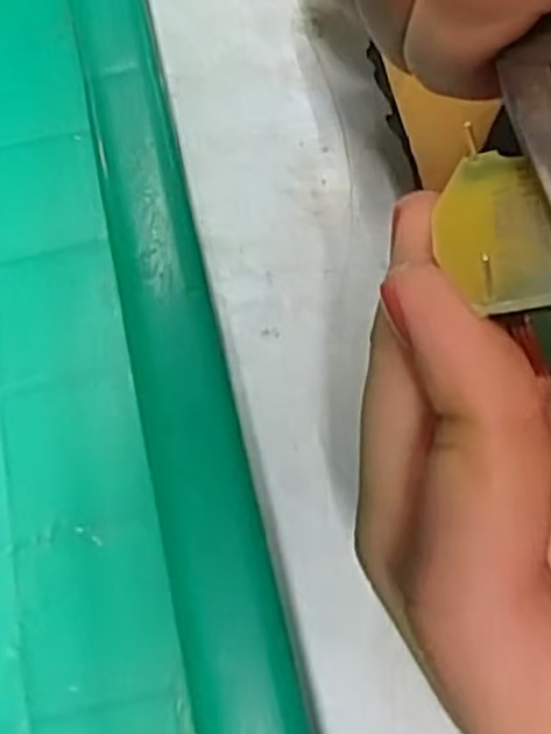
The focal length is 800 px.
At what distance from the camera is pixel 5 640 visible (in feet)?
0.50

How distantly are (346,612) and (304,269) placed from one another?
0.212 ft

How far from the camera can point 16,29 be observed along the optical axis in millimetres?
183

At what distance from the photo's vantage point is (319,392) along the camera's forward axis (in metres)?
0.17

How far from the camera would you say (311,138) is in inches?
7.07

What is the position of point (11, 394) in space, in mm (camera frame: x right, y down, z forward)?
(-53, 5, 163)

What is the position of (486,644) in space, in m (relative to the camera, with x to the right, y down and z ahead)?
(0.022, 0.028, 0.098)

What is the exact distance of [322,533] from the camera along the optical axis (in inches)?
6.37

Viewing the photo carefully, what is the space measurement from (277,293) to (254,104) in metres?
0.05

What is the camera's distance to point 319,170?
0.582 ft

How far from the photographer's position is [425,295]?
104 millimetres

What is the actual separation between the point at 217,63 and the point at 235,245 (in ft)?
0.15

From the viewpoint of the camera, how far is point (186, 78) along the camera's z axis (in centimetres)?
18.0

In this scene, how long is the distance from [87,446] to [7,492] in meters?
0.02

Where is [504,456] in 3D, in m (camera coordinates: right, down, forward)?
(0.026, 0.009, 0.097)

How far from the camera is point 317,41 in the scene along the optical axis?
0.18 meters

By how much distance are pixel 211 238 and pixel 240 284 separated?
12 millimetres

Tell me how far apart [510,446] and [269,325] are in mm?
79
